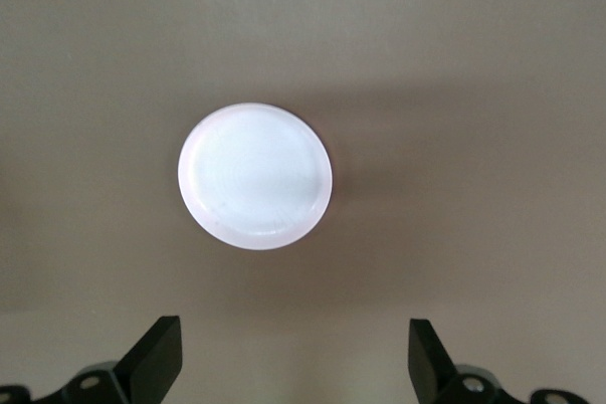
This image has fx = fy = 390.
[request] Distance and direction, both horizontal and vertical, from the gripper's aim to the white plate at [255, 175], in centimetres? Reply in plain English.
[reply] Approximately 7.1 cm left and 3.6 cm up.
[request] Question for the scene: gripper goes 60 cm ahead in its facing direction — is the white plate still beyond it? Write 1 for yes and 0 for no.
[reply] 0
